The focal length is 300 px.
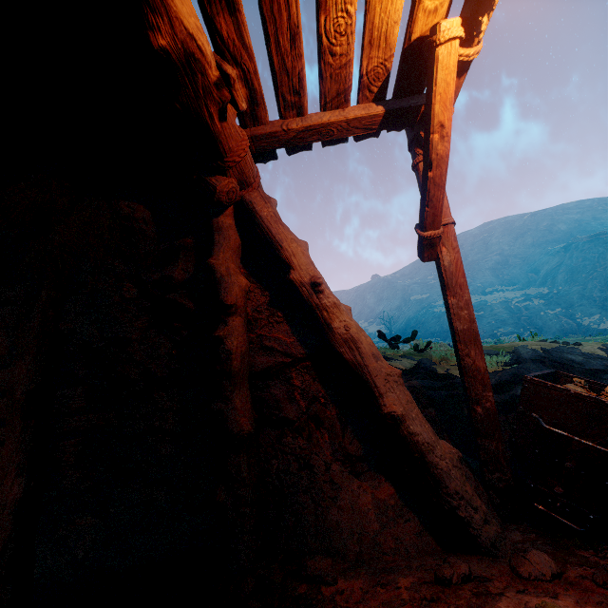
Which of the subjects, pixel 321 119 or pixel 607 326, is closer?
pixel 321 119

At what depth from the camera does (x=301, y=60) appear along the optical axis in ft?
9.33

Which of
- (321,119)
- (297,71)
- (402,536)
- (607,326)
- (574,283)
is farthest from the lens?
(574,283)

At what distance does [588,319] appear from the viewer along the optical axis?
1480 inches

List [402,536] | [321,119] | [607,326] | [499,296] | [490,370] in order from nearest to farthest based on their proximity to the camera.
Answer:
[402,536], [321,119], [490,370], [607,326], [499,296]

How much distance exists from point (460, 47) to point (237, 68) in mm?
1968

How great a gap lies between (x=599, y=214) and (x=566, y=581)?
299ft

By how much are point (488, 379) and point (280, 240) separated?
8.88 feet

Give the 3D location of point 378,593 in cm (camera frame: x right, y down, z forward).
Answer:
(52, 203, 213)

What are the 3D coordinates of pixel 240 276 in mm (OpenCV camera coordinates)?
(-726, -311, 3494)

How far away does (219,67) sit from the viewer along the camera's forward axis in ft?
8.06

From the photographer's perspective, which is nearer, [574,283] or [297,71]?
[297,71]

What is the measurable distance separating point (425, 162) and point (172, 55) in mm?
2420

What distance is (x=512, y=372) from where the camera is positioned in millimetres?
5227

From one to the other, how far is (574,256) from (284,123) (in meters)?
66.7

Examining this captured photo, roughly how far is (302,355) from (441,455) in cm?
162

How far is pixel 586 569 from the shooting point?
2260 millimetres

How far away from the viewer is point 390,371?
2994 mm

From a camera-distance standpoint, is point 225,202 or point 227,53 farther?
point 225,202

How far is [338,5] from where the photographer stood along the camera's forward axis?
248 centimetres

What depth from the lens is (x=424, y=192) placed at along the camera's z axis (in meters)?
3.29

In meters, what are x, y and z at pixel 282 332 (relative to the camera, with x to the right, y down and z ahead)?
(-0.24, 0.32, 3.46)

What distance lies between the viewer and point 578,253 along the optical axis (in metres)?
51.1
